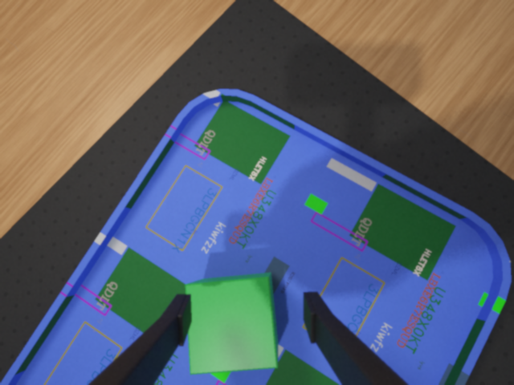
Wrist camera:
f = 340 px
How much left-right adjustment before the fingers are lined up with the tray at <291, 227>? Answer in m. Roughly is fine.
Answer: 0.03 m to the right
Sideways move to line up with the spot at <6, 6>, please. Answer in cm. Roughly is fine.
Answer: 19 cm to the left
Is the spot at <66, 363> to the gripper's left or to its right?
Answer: left
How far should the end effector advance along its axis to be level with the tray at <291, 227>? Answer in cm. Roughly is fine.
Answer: 8 cm
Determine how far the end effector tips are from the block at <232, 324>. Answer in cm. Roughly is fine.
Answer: 4 cm
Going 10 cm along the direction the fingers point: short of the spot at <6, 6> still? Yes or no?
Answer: yes
